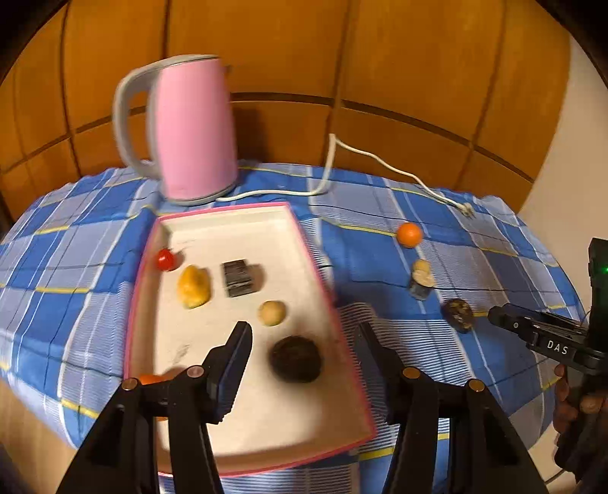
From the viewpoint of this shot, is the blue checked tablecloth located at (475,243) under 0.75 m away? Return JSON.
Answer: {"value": true}
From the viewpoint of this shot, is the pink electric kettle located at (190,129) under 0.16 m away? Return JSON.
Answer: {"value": false}
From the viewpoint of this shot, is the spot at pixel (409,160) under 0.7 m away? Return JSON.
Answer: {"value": true}
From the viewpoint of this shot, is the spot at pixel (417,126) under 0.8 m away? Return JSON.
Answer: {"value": true}
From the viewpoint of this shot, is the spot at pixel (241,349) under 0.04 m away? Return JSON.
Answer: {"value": false}
